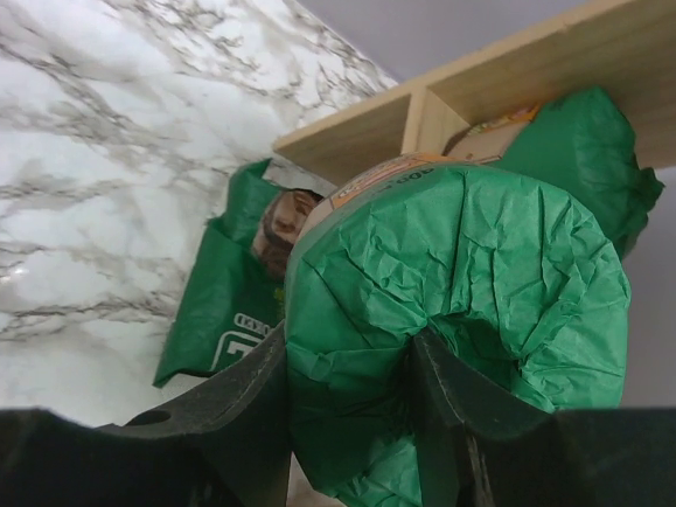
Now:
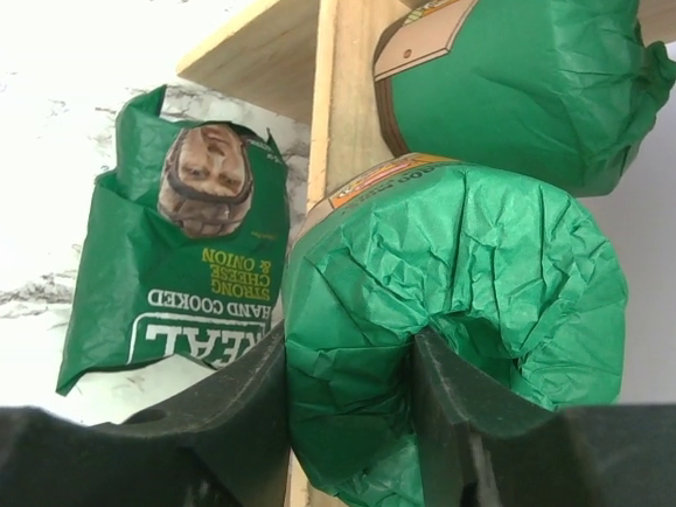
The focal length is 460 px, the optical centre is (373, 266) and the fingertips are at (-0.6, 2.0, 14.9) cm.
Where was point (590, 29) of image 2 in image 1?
[601, 155]
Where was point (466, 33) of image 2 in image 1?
[514, 148]
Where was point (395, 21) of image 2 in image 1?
[459, 132]
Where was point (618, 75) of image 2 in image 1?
[619, 186]
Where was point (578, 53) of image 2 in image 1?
[592, 169]
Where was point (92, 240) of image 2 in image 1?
[199, 267]
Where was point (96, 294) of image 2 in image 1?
[196, 310]
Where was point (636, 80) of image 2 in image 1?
[632, 191]
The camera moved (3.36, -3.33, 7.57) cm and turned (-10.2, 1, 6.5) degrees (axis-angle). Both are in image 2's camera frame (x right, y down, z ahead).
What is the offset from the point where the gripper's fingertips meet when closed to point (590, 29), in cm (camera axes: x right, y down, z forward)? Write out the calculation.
Match in image 1: (601, 155)
Lens distortion: small
Without the rotation = (601, 155) rotated by (10.2, -1, -6.5) degrees = (586, 38)
Disparity in y = 38 - 29 = 9 px, too small to triangulate
Depth ≈ 18.6 cm
Right of the camera ≈ 8.9 cm
Down from the camera ≈ -9.7 cm
From the fingertips = (right, down, depth) - fingertips = (8.9, -9.7, 18.6) - (-0.6, 2.0, 14.9) = (9.5, -11.7, 3.7) cm
Between the fingers? no
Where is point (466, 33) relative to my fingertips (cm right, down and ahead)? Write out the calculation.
Match in image 1: (514, 148)
Lens distortion: small
Without the rotation = (514, 148) rotated by (10.2, -1, -6.5) degrees = (495, 40)
Disparity in x = 495 - 466 = 29 px
Pixels from centre = 495 - 373 = 122 px
Depth = (focal length * move right - pixels from centre * move ahead) / disparity = (460 * 3.36 - 122 * 7.57) / 29 = (1545.6 - 923.54) / 29 = 622.06 / 29 = 21.5 cm
Right of the camera ≈ 4.4 cm
Down from the camera ≈ -11.0 cm
From the fingertips = (right, down, depth) - fingertips = (4.4, -11.0, 21.5) - (-0.6, 2.0, 14.9) = (5.0, -13.0, 6.6) cm
Between the fingers? no
